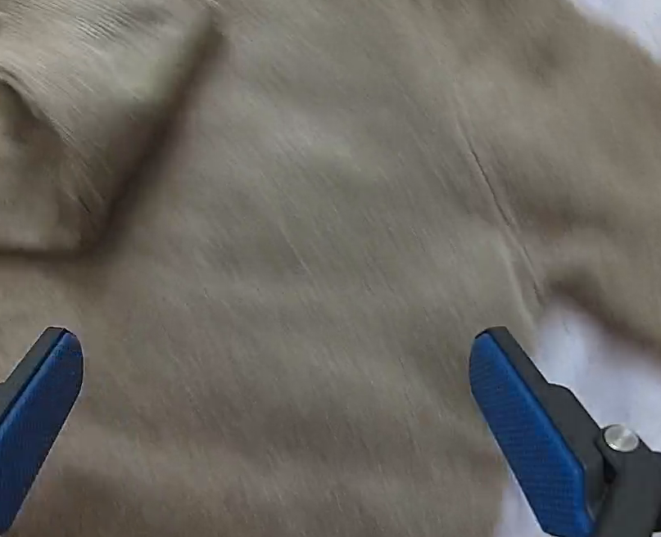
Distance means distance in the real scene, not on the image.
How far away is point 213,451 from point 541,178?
0.553 ft

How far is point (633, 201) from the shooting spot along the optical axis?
0.193 metres

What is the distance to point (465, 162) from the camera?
195mm

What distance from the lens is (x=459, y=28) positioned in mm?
201

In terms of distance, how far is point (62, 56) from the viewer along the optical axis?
0.652 ft

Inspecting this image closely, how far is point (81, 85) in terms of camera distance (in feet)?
0.642

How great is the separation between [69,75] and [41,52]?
0.086 ft

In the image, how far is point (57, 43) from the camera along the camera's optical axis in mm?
200

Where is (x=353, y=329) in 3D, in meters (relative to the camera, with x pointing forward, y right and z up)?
(0.189, 0.009, -0.023)

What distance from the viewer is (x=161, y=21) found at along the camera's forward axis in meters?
0.200

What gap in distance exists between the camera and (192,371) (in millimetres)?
185

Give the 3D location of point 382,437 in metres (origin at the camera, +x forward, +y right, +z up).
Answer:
(0.183, 0.020, -0.064)

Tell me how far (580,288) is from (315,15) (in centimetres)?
16.2

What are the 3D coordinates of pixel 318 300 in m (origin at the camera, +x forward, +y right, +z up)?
(0.190, -0.005, -0.012)

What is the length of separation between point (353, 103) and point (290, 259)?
69 millimetres

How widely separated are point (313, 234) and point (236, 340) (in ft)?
0.164

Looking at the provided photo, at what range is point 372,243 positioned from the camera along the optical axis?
193 mm

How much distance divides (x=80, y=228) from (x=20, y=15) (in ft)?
0.423
